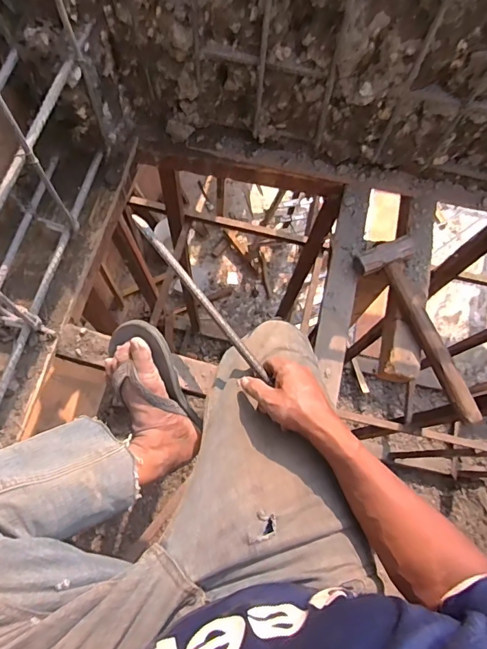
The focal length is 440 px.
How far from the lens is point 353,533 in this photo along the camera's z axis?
52.7cm

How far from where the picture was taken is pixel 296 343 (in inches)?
25.98

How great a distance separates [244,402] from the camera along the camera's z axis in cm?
60.2

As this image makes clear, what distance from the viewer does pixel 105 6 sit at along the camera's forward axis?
23.62 inches

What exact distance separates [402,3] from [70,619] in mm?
787

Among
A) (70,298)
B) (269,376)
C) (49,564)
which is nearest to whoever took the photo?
(49,564)

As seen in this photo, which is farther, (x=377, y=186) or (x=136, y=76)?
(x=377, y=186)

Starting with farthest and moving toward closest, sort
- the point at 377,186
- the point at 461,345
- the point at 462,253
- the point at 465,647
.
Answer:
the point at 461,345 → the point at 462,253 → the point at 377,186 → the point at 465,647

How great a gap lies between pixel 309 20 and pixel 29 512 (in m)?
0.703

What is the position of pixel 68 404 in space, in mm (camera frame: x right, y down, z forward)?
(-682, 309, 1716)

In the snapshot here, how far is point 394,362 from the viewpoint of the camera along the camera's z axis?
71.8 cm

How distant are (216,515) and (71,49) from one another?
0.618 m

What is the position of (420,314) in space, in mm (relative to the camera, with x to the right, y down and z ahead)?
(283, -17, 719)

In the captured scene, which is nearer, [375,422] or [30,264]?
[30,264]

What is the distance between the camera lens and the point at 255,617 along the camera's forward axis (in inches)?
14.80

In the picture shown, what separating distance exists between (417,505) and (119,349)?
43.5 cm

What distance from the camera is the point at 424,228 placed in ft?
2.594

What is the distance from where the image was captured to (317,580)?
1.568 ft

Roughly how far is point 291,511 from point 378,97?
58.8 cm

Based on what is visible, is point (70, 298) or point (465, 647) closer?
point (465, 647)

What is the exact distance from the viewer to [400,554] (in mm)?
473

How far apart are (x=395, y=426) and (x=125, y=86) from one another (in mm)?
1599

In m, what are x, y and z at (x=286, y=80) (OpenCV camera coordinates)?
(0.065, -0.374, 0.672)
